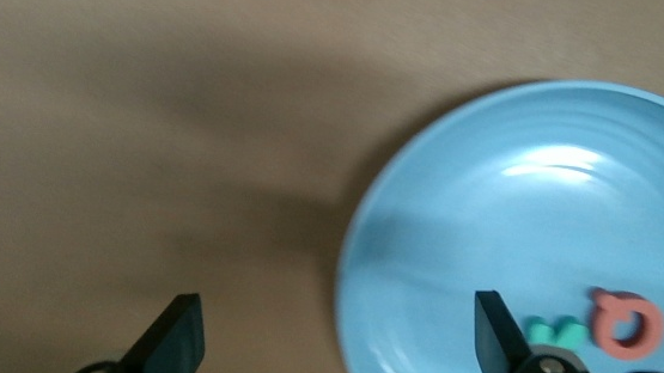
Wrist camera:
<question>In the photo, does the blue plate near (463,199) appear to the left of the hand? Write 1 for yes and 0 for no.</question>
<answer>0</answer>
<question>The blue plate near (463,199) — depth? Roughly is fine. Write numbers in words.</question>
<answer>Two hundred fourteen millimetres</answer>
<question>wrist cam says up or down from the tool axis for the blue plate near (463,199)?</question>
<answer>Up</answer>
